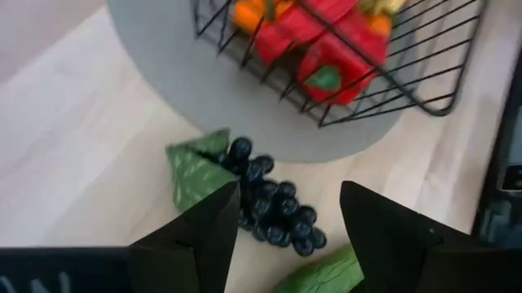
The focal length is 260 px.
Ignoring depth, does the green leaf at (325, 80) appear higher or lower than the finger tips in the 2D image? higher
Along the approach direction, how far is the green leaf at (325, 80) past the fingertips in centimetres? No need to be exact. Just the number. 16
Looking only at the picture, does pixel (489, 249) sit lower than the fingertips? yes
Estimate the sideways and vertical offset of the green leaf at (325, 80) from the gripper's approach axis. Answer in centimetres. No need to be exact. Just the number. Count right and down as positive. 5, -3
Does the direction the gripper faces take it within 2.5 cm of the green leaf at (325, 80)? no
